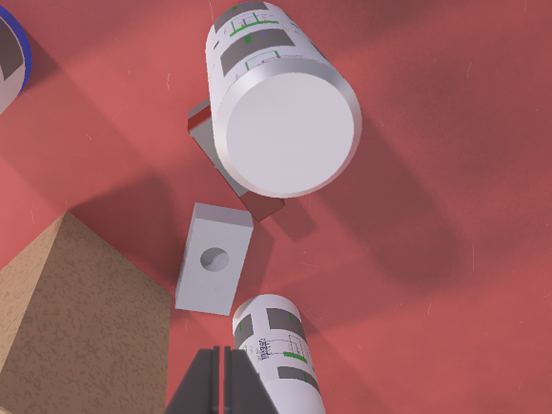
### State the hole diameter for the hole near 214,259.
~1.8cm

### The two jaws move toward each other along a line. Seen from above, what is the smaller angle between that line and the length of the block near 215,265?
~78°

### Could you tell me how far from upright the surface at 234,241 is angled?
~90°

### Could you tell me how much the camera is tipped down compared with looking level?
~60°

